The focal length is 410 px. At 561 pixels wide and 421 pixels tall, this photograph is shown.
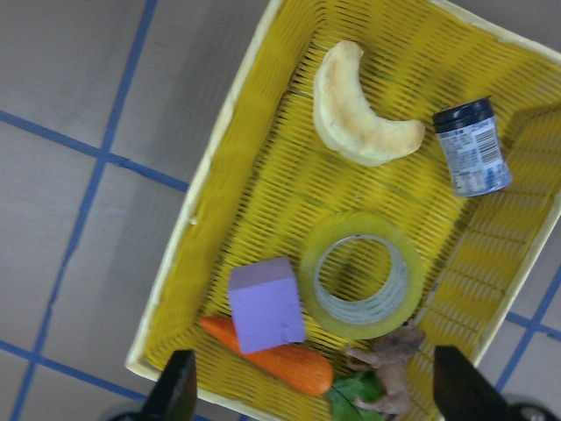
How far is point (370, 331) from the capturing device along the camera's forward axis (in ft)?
1.190

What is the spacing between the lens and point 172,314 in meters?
0.374

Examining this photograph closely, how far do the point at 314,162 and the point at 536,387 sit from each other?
1.114 ft

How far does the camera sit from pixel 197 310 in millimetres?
411

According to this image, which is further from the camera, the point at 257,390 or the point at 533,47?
the point at 257,390

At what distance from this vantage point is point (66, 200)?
413 mm

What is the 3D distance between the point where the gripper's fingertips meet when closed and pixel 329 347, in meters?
0.280

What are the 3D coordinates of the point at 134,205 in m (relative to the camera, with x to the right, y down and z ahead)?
(-0.154, -0.002, 0.412)

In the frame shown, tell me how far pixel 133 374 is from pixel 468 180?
39.6 cm

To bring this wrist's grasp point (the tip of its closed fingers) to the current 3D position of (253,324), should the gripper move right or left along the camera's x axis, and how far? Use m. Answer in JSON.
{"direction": "left", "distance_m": 0.038}

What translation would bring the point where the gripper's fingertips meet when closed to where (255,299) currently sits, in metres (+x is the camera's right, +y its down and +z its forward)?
(-0.037, 0.018, 0.184)

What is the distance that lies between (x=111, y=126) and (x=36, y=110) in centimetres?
7.7

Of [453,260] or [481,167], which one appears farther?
[453,260]

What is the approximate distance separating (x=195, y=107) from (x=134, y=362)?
0.242 m

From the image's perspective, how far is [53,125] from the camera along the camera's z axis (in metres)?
0.401

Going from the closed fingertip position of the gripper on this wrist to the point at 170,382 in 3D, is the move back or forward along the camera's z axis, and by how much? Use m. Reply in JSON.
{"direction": "back", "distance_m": 0.039}

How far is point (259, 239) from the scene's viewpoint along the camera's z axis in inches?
15.93

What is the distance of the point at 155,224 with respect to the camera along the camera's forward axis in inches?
16.32

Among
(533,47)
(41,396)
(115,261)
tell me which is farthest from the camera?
(41,396)

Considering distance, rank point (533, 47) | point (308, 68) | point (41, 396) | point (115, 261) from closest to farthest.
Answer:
point (533, 47), point (308, 68), point (115, 261), point (41, 396)

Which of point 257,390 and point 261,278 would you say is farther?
point 257,390

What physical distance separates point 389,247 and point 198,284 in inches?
7.25

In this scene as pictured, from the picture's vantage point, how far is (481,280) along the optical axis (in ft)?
1.203

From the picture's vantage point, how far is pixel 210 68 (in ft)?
1.272

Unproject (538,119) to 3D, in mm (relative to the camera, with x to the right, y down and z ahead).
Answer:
(230, -80, 368)

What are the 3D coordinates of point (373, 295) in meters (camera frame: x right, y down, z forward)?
(0.088, 0.088, 0.407)

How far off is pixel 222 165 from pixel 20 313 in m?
0.291
